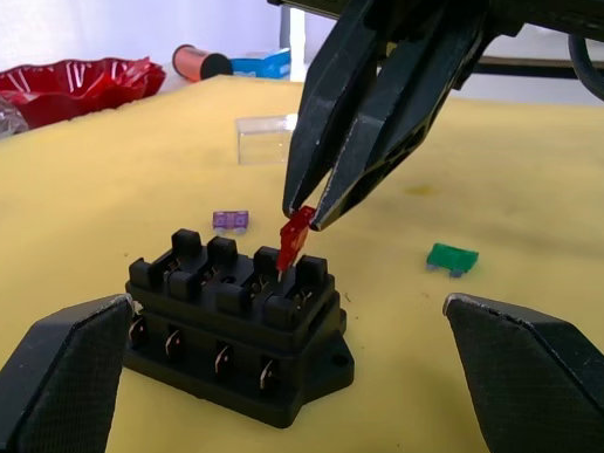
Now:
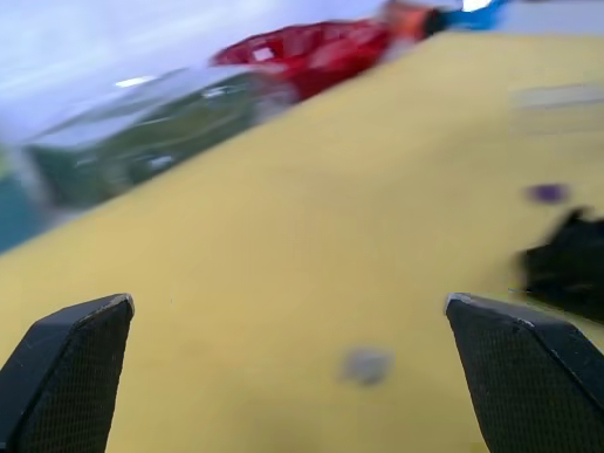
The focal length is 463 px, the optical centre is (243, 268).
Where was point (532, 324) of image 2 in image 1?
on the gripper
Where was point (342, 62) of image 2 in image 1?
[98, 95]
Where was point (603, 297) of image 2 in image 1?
[197, 337]
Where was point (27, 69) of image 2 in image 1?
out of view
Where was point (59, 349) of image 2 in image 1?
on the gripper
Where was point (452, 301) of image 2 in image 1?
on the gripper
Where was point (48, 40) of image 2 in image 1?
out of view
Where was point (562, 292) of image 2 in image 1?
[158, 331]
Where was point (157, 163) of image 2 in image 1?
out of view
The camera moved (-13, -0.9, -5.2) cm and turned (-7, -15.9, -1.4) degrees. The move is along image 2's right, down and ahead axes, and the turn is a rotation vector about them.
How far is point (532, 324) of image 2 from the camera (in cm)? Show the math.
Match in image 1: it moves with the camera, so can't triangulate
Depth ≈ 7.4 cm
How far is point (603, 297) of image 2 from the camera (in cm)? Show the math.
Match in image 1: (197, 337)
Lens distortion: too large to triangulate
Depth ≈ 19.5 cm
